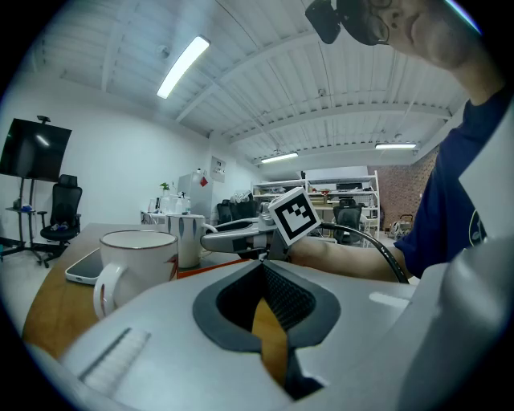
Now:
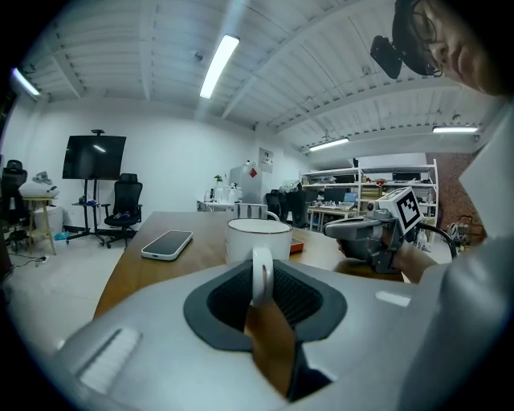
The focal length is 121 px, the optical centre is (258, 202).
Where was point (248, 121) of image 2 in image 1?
[203, 128]
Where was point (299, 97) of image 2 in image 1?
[255, 110]
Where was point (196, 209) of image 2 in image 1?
[139, 222]
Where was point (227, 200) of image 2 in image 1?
[174, 210]
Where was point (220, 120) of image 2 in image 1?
[174, 123]
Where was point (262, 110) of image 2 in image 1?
[218, 118]
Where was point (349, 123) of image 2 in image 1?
[299, 139]
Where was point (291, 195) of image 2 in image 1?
[243, 205]
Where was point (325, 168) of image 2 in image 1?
[276, 179]
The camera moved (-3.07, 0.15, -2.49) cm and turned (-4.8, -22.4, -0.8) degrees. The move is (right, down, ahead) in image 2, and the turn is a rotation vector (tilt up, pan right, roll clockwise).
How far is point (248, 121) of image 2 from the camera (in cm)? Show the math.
Match in image 1: (203, 128)
Lens distortion: too large to triangulate
Depth: about 299.8 cm
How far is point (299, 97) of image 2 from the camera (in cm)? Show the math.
Match in image 1: (255, 110)
Lens distortion: too large to triangulate
Depth: about 197.3 cm
